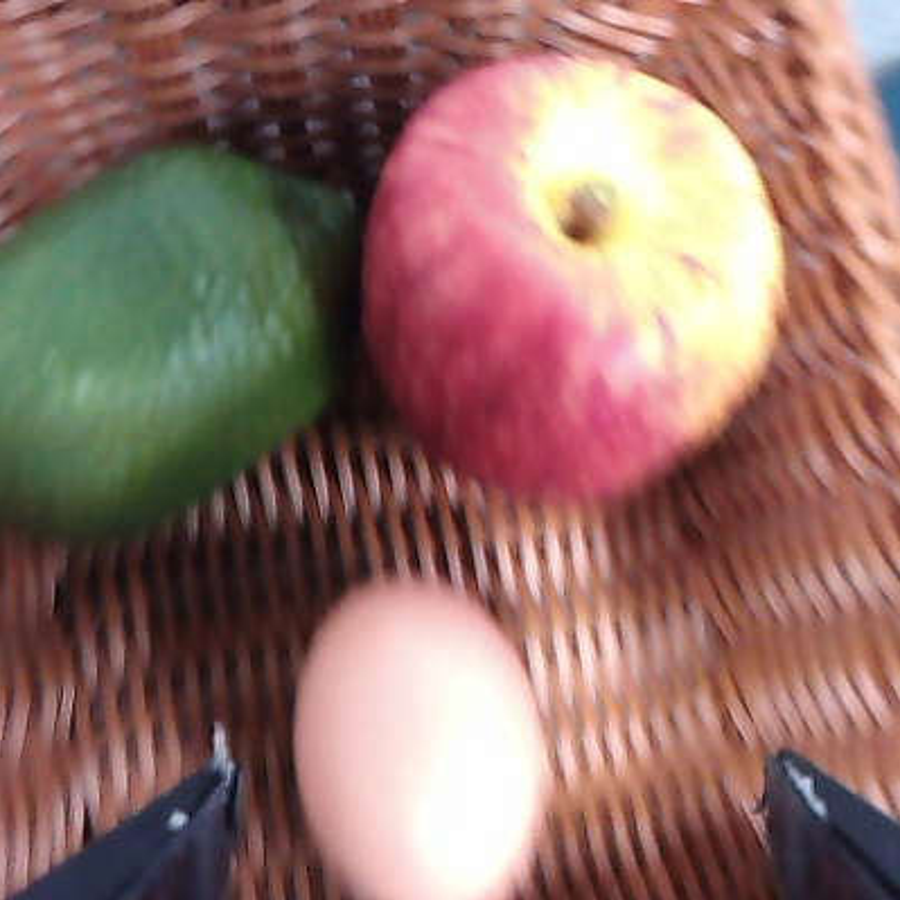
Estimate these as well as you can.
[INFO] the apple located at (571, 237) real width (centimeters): 6.6
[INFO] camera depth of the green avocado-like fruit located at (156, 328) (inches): 6.3
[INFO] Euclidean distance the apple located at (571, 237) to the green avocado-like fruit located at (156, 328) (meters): 0.065
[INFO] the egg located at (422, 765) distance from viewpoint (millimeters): 171
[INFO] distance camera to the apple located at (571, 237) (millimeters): 154
